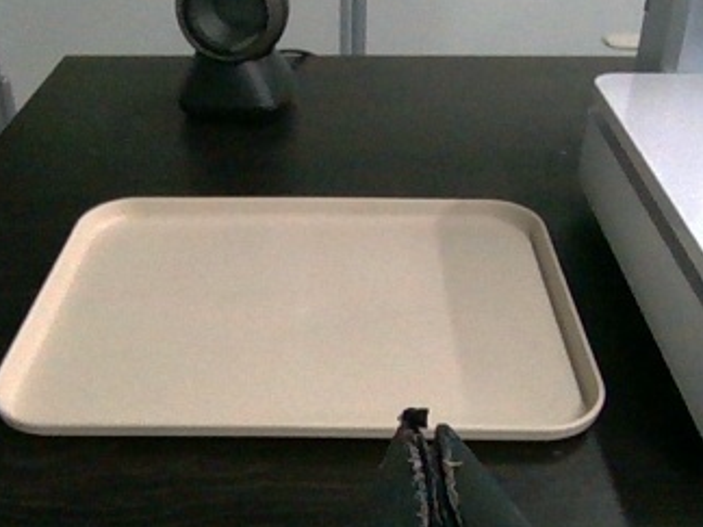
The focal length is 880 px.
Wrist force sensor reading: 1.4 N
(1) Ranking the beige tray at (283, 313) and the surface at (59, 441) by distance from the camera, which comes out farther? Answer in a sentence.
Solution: When the beige tray at (283, 313) and the surface at (59, 441) are compared by camera distance, the farther is the beige tray at (283, 313).
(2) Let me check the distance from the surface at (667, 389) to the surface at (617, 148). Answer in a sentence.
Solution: The distance separating the surface at (667, 389) and the surface at (617, 148) is roughly 15.2 centimeters.
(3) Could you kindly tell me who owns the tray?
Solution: I'm sorry, but the photo doesn't show who owns it.
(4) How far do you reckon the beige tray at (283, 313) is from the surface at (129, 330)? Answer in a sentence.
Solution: A straight line from the beige tray at (283, 313) to the surface at (129, 330) would be 8.6 centimeters long.
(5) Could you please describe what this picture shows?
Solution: An empty beige tray with rounded corners sits on a dark tabletop, with a black round-headed device on a stand behind it, a pale boxy object to the right, and dark gripper tips at the bottom edge.
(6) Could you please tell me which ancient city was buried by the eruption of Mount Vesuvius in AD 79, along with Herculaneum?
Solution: That city was Pompeii.
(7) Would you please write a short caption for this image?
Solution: An empty tray waits on a dark table in front of a robot's gripper.
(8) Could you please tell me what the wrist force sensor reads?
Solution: It reads 1.4 N.
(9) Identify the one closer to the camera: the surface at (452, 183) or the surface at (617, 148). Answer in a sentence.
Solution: Comparing the surface at (452, 183) with the surface at (617, 148), the nearer to the camera is the surface at (617, 148).
